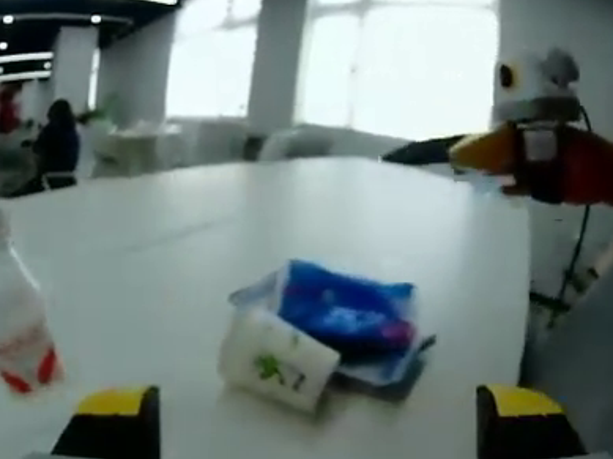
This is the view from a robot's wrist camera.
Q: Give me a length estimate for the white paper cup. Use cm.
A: About 8.3 cm.
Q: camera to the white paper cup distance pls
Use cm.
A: About 23.6 cm.
